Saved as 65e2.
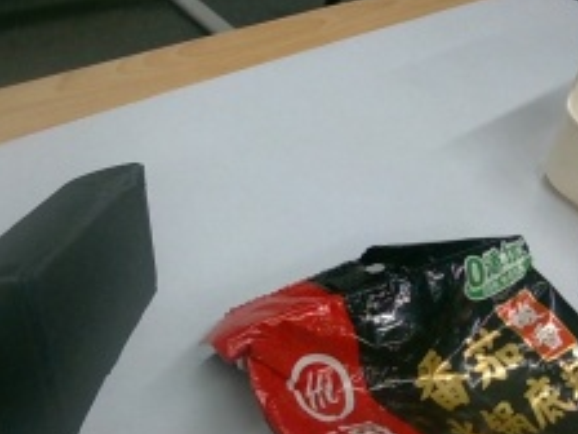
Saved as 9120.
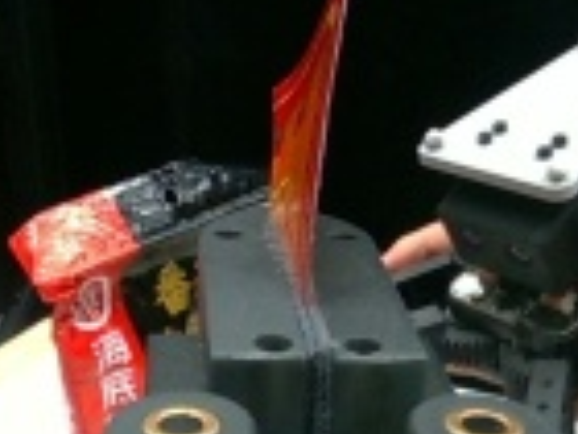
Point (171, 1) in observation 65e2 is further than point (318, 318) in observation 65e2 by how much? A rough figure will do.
Something like 161 cm.

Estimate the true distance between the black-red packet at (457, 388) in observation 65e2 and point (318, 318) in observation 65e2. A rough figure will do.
Around 6 cm, point to point.

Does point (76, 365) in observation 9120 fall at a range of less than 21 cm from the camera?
no

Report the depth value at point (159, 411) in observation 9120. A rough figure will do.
It's 8 cm away.

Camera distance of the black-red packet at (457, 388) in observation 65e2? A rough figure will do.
Roughly 21 cm from the viewpoint.

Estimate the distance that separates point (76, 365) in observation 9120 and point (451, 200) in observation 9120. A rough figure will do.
roughly 19 cm

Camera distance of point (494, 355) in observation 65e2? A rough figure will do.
The depth is 22 cm.

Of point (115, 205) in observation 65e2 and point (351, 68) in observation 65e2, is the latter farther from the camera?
yes

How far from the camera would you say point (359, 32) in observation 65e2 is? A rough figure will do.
About 46 cm.

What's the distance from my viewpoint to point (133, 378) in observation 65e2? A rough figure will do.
Roughly 21 cm from the viewpoint.

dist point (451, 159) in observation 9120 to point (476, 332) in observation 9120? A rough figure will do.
Just about 6 cm.

